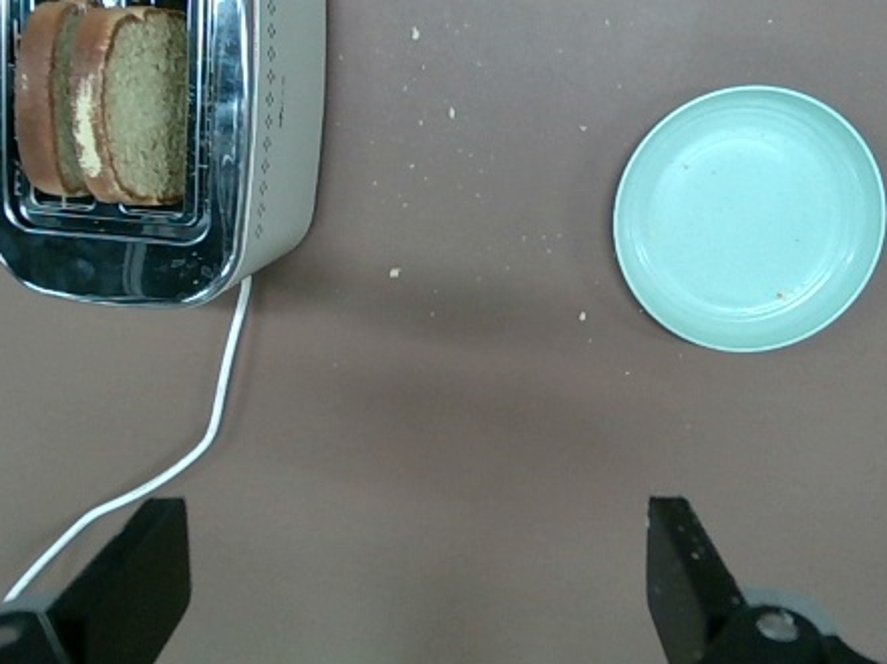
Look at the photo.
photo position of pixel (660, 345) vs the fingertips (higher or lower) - Higher.
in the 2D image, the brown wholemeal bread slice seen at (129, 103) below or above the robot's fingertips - Above.
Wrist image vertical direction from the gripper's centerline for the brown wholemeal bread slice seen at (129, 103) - Up.
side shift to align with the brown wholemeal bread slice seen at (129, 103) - 16.6 cm to the left.
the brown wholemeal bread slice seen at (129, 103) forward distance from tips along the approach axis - 24.8 cm.
